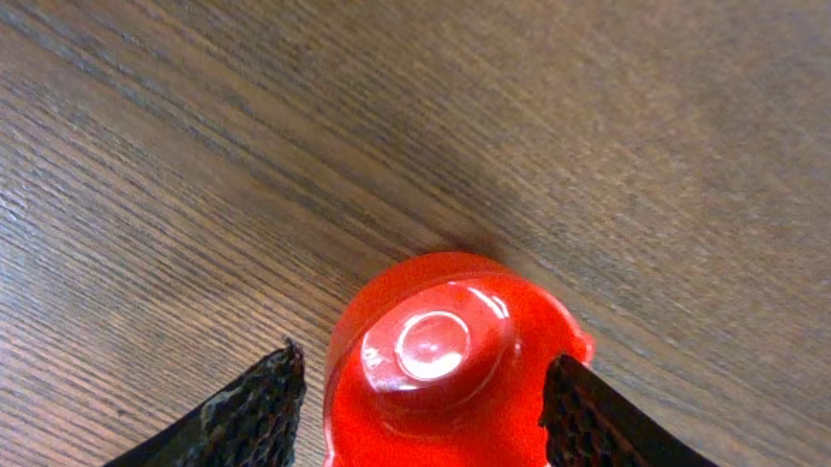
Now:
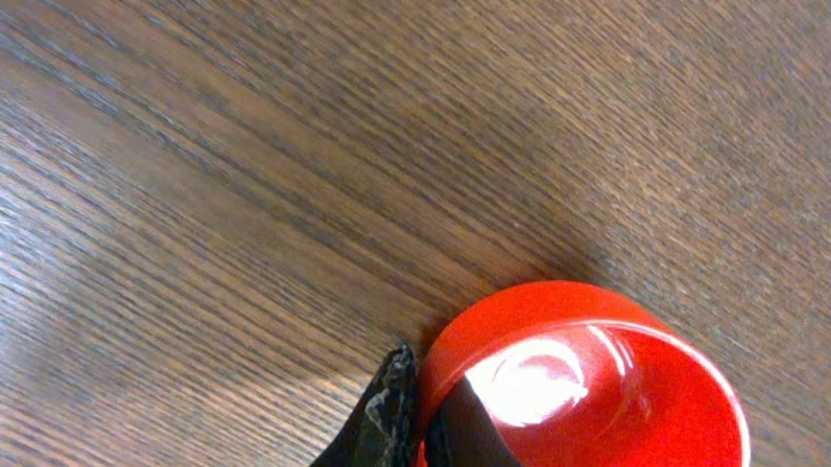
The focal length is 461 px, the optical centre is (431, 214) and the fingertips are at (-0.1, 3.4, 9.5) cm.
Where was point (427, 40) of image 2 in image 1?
[411, 51]
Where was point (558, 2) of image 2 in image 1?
[520, 18]
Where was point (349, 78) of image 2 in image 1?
[347, 82]
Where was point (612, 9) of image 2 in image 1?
[566, 23]
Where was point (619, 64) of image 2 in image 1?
[573, 68]
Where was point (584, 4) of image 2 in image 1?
[542, 20]
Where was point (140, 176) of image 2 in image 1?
[176, 163]
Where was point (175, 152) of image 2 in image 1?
[205, 143]
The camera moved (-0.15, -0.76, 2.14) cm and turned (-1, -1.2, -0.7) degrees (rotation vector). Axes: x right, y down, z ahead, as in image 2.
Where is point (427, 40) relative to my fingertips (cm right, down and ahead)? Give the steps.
In image 1: (411, 51)
Lens distortion: small
With the camera's turn undone = (411, 51) rotated by (1, 1.2, 0.7) degrees = (423, 42)
Shift in x = 423 - 427 = -4 px, too small to triangulate
Depth by eye ~ 10.3 cm
Right of the camera = (x - centre x) * depth / focal length = (427 - 431) * 10.3 / 461 = -0.1 cm
Down from the camera = (y - centre y) * depth / focal length = (40 - 214) * 10.3 / 461 = -3.9 cm
From the fingertips = (right, down, depth) - fingertips = (-0.1, -3.9, 10.3) - (-0.1, 3.4, 9.5) = (0.0, -7.3, 0.8) cm
Between the fingers? no
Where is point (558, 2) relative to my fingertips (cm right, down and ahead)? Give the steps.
In image 1: (520, 18)
Lens distortion: small
With the camera's turn undone = (520, 18) rotated by (1, 1.2, 0.7) degrees = (533, 9)
Shift in x = 533 - 558 = -25 px
Pixels from centre = 533 - 431 = 102 px
Depth = (focal length * move right - pixels from centre * move ahead) / shift = (461 * (-0.15) - 102 * 2.14) / (-25) = (-69.15 - 218.28) / (-25) = -287.43 / (-25) = 11.5 cm
Right of the camera = (x - centre x) * depth / focal length = (558 - 431) * 11.5 / 461 = 3.2 cm
Down from the camera = (y - centre y) * depth / focal length = (2 - 214) * 11.5 / 461 = -5.3 cm
From the fingertips = (right, down, depth) - fingertips = (3.2, -5.3, 11.5) - (-0.1, 3.4, 9.5) = (3.3, -8.7, 2.0) cm
Between the fingers? no
